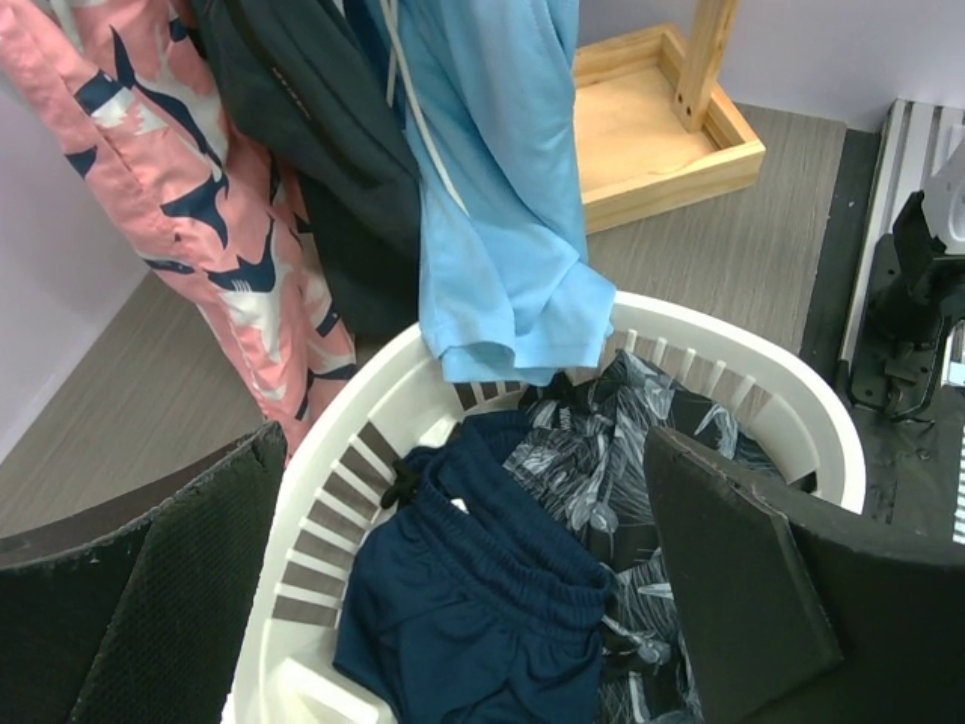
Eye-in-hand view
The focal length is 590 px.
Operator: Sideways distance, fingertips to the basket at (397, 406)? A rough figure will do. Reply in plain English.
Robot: Lining my fingers up with the basket at (397, 406) takes a sideways move of 6cm to the left.
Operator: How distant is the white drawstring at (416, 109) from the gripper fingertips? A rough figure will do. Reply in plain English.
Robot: From the fingertips, the distance to the white drawstring at (416, 109) comes to 33cm.
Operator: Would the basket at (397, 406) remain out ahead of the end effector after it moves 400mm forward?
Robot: no
